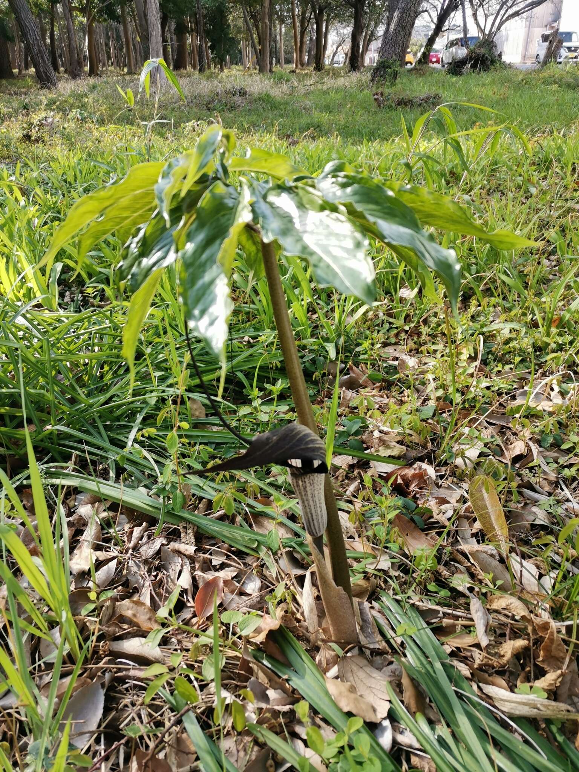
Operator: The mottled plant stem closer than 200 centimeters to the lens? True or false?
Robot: true
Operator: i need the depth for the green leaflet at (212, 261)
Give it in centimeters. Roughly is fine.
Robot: 52 centimeters
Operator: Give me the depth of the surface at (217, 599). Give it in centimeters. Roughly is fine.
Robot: 96 centimeters
